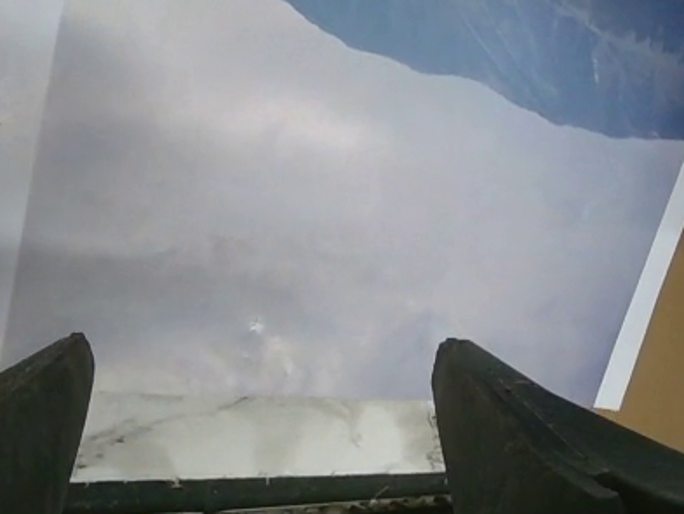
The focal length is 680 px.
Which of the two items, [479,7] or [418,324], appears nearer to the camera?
[479,7]

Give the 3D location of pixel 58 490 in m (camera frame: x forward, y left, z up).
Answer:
(0.122, 0.053, -0.043)

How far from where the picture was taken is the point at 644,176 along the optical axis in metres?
0.309

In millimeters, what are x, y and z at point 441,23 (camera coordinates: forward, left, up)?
(243, -34, 82)

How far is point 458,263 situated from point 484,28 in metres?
0.094

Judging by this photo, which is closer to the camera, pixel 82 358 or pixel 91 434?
pixel 82 358

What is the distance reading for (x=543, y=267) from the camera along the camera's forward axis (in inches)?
11.99

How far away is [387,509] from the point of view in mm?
328

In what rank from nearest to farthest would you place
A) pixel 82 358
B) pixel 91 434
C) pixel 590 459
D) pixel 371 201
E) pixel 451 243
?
pixel 590 459
pixel 82 358
pixel 91 434
pixel 371 201
pixel 451 243

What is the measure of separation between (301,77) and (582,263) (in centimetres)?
16.0

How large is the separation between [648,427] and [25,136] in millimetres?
385

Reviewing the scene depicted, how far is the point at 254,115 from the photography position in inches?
8.76

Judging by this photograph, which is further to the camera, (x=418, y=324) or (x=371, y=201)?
(x=418, y=324)

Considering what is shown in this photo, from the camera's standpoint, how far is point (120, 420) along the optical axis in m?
0.231

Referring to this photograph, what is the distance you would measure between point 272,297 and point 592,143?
0.148 meters

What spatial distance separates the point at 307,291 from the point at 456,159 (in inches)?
3.06

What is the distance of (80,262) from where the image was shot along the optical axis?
0.677ft

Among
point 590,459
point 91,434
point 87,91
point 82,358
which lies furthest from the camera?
point 91,434

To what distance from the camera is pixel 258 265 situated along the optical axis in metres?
0.241

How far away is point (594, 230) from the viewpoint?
1.010 ft

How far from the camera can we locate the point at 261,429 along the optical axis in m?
0.267

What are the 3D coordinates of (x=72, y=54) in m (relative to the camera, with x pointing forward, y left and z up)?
(0.186, 0.076, 0.057)
